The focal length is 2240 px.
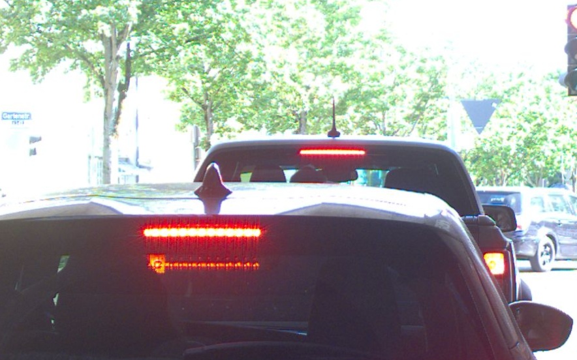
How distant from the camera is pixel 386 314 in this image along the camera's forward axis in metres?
4.65

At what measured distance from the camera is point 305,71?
6680 centimetres

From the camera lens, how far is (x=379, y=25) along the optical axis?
258ft

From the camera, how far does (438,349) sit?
15.0 feet

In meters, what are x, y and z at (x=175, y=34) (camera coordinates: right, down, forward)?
(-2.99, -3.86, 59.92)

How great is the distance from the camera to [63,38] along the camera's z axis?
59.4 meters

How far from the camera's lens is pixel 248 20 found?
5931 centimetres

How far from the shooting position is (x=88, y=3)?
55.0m

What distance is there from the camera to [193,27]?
61.0m

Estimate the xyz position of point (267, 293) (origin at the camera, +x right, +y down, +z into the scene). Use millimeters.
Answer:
(-44, 237, 4713)

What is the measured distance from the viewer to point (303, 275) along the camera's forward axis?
4.74 meters

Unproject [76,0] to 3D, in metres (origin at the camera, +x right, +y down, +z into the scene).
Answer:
(-5.10, -4.28, 54.39)
